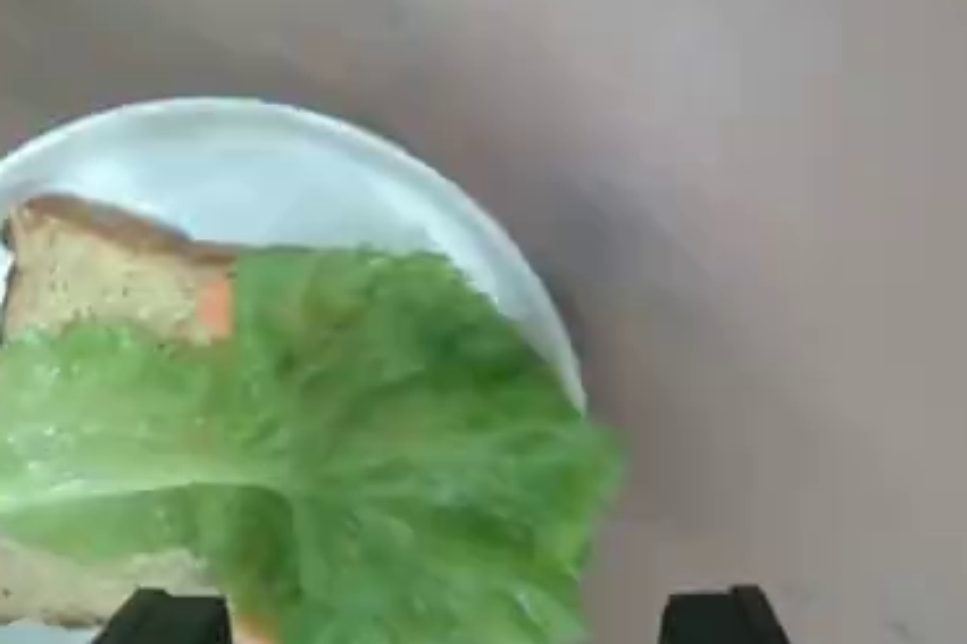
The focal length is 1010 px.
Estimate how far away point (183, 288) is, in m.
0.247
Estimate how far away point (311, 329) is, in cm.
23.7
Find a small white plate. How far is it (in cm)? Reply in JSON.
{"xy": [199, 136], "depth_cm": 24.7}
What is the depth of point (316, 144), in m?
0.248
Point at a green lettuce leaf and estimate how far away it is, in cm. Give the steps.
Pixel: (329, 468)
Opposite edges: (40, 329), (579, 614)
Size in the image = √((579 - 40)² + (614 - 329)²) = 610 px
True size ≈ 14.8 cm
Distance from the camera = focal length · true size / size in the image = 1010 · 14.8 / 610 = 24.5 cm
